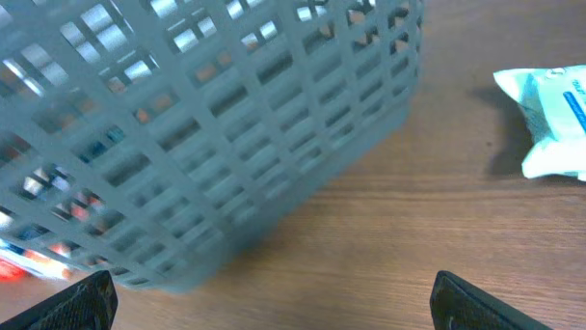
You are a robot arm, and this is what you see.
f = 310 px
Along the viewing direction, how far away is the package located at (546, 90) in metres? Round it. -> About 0.24 metres.
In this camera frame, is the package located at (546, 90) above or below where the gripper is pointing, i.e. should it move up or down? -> Looks like up.
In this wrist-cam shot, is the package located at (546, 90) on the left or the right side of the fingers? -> It's right for the package located at (546, 90).
